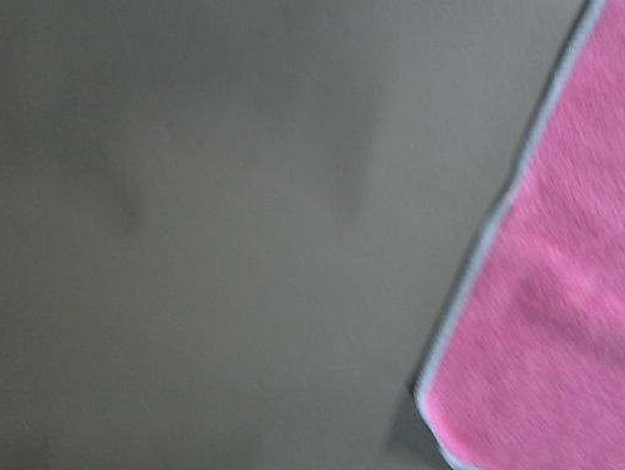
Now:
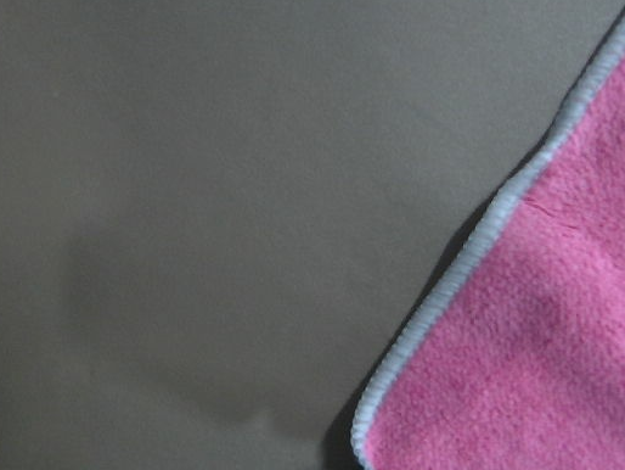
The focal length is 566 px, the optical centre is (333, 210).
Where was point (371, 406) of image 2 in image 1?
[432, 367]
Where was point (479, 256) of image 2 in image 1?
[479, 266]
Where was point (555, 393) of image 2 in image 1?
[539, 335]
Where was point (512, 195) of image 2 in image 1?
[493, 225]
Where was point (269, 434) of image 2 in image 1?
[376, 395]
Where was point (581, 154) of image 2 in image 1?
[531, 192]
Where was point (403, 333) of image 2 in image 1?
[443, 320]
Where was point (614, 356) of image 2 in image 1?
[568, 306]
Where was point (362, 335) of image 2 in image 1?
[419, 326]
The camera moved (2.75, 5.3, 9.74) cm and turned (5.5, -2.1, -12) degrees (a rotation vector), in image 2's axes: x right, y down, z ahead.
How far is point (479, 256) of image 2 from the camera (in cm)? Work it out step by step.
In image 1: (479, 266)
Lens distortion: small
Without the rotation = (479, 266) rotated by (-5.5, 2.1, 12) degrees = (483, 354)
Parallax in y = 354 - 256 = 98 px
Pixels from centre = 354 - 210 = 144 px
Depth = (focal length · move down - pixels from centre · move ahead) / parallax = (566 · 5.3 - 144 · 9.74) / 98 = (2999.8 - 1402.56) / 98 = 1597.24 / 98 = 16.3 cm
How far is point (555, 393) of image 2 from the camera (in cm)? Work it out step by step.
In image 1: (539, 335)
Lens distortion: small
Without the rotation = (539, 335) rotated by (-5.5, 2.1, 12) degrees = (531, 440)
Parallax in y = 440 - 393 = 47 px
Pixels from centre = 440 - 210 = 230 px
Depth = (focal length · move down - pixels from centre · move ahead) / parallax = (566 · 5.3 - 230 · 9.74) / 47 = (2999.8 - 2240.2) / 47 = 759.6 / 47 = 16.2 cm
